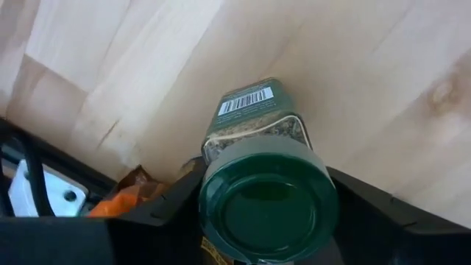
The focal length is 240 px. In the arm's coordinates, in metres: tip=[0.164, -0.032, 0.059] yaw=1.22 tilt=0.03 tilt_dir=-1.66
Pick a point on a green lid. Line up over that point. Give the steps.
Green lid: pixel (269, 209)
Spot straight below the gripper: (259, 176)
Offset right in the picture ≈ 0.001 m
Offset up in the picture ≈ 0.008 m (measured in the arm's xy plane; from this camera angle, the point appears below the landing spot)
Picture right, in the arm's axes = (cos(yaw), sin(yaw)) = (cos(1.22), sin(1.22)) = (0.344, 0.939)
Picture up, in the arm's axes = (-sin(yaw), cos(yaw)) = (-0.939, 0.344)
Move = offset right * picture right + offset up * picture up = 0.001 * (0.344, 0.939) + 0.008 * (-0.939, 0.344) = (-0.007, 0.004) m
Goal = tip + move = (0.164, -0.032) + (-0.007, 0.004) = (0.157, -0.028) m
Length of the move = sqrt((-0.007)^2 + 0.004^2) = 0.008 m
Lined up before moving (within 0.02 m)? 0.008 < 0.02, so yes
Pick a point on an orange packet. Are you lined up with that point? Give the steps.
Orange packet: pixel (121, 199)
Spot straight below the gripper: (259, 176)
Offset right in the picture ≈ -0.089 m
Offset up in the picture ≈ -0.039 m
Picture right, in the arm's axes = (cos(yaw), sin(yaw)) = (cos(1.22), sin(1.22)) = (0.344, 0.939)
Picture up, in the arm's axes = (-sin(yaw), cos(yaw)) = (-0.939, 0.344)
Move = offset right * picture right + offset up * picture up = -0.089 * (0.344, 0.939) + (-0.039) * (-0.939, 0.344) = (0.006, -0.097) m
Goal = tip + move = (0.164, -0.032) + (0.006, -0.097) = (0.170, -0.129) m
Length of the move = sqrt(0.006^2 + (-0.097)^2) = 0.097 m
Lined up (within 0.02 m)? 0.097 >= 0.02, so no
